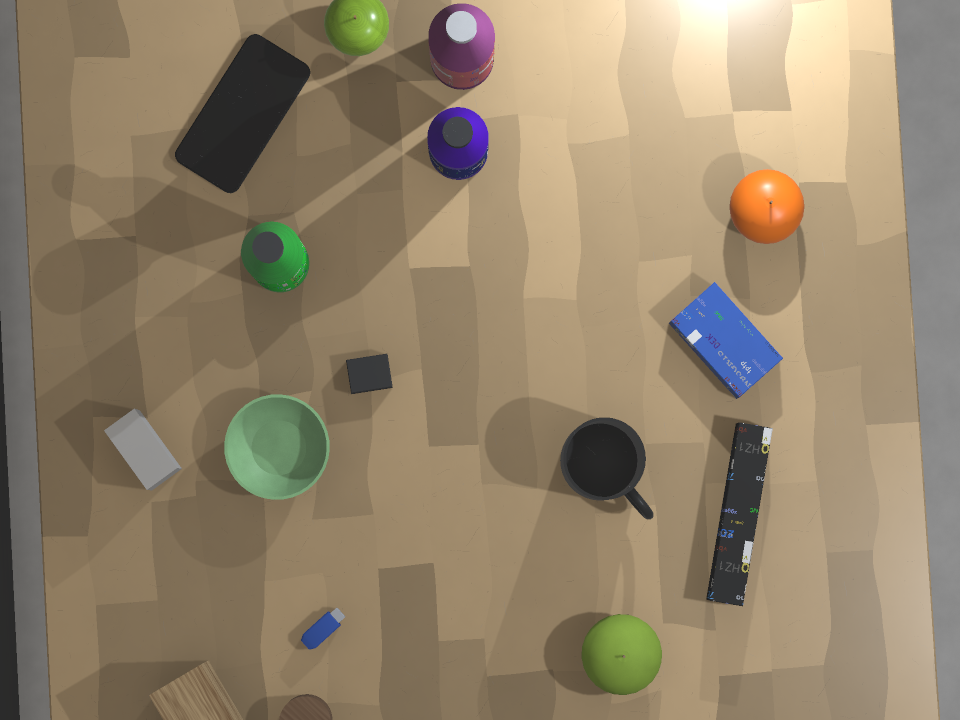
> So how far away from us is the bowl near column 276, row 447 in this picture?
Roughly 289 centimetres.
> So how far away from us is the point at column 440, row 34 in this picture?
Roughly 276 centimetres.
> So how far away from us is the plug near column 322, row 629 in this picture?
Roughly 286 centimetres.
